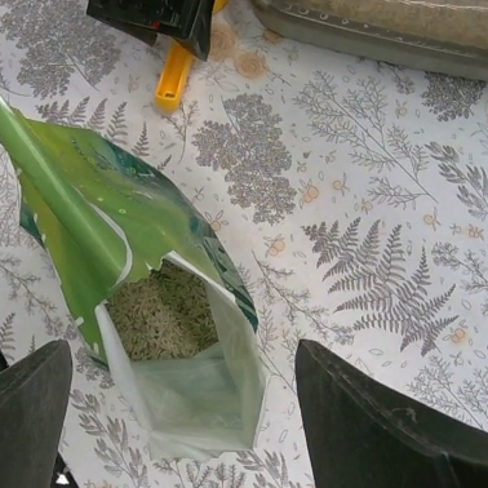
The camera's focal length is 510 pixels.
The left/right displacement of the green bag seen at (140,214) relative to the tool tip is 1 inch left.
The distance separating the small yellow plastic scoop from the fingertips is 16 inches.
Measured along the approach axis, the fingertips are short of the green bag by 5 inches.
